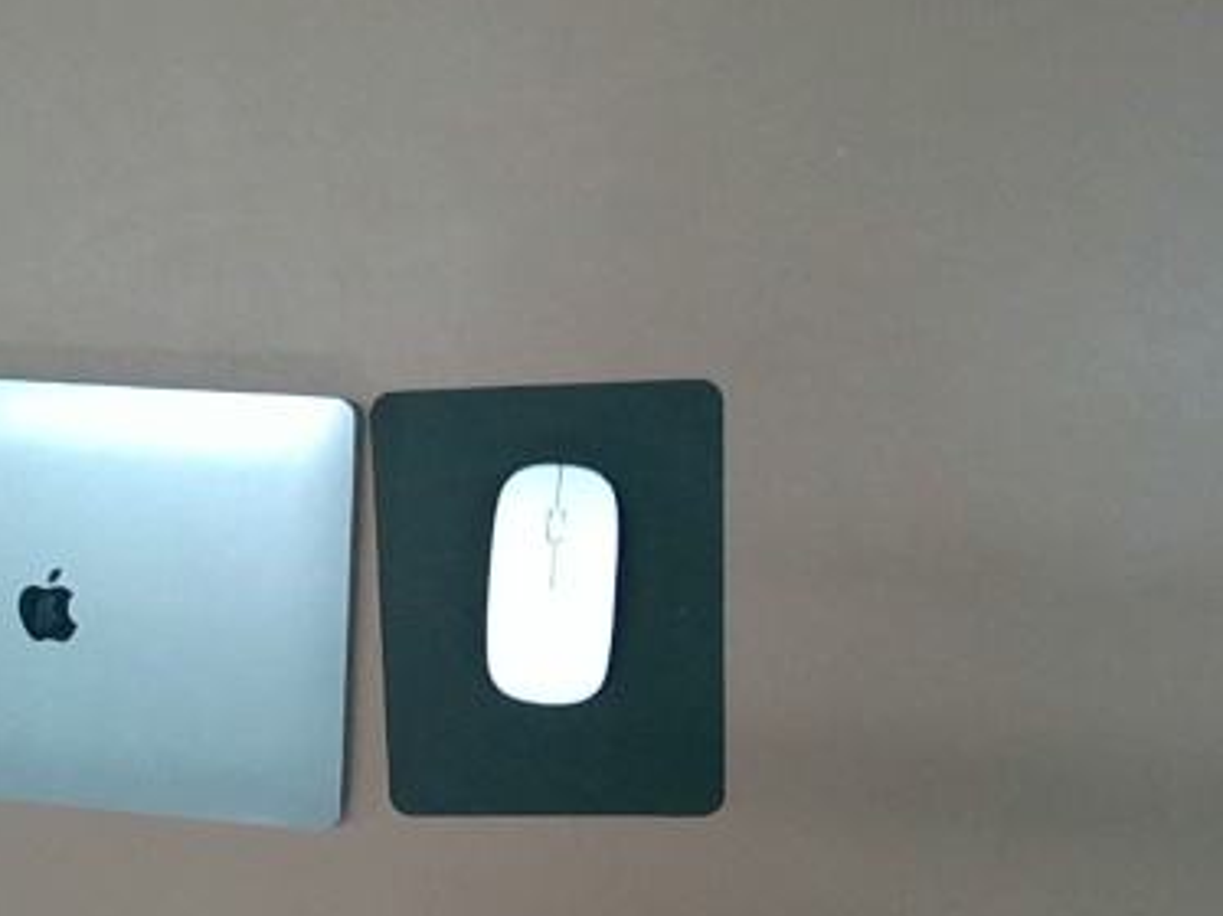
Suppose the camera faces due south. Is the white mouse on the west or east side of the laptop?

west

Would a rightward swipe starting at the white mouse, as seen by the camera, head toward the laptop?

no

